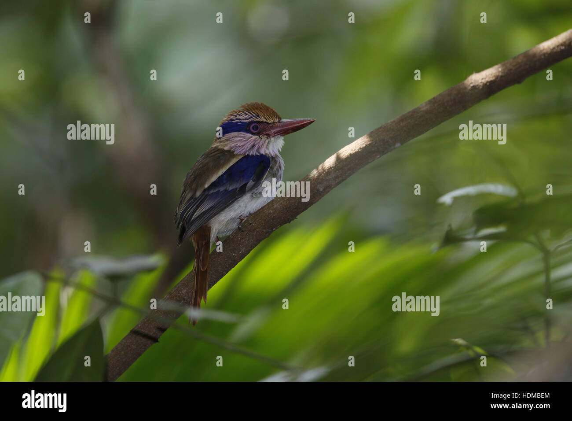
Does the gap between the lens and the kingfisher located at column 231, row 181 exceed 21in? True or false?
True.

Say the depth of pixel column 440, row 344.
~44.9cm.

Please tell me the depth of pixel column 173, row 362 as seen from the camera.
~54.1cm.

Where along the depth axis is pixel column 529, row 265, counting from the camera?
~45.9cm.

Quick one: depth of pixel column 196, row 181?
~70.0cm.

